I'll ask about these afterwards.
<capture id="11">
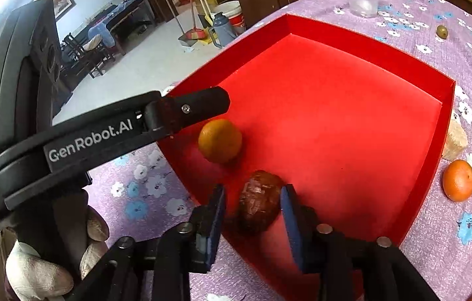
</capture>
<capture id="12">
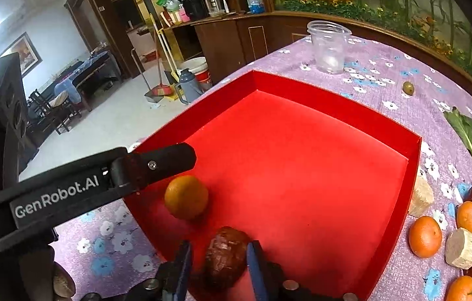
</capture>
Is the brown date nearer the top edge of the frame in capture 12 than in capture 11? No
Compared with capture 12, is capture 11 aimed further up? No
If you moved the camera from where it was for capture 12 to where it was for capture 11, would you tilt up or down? Down
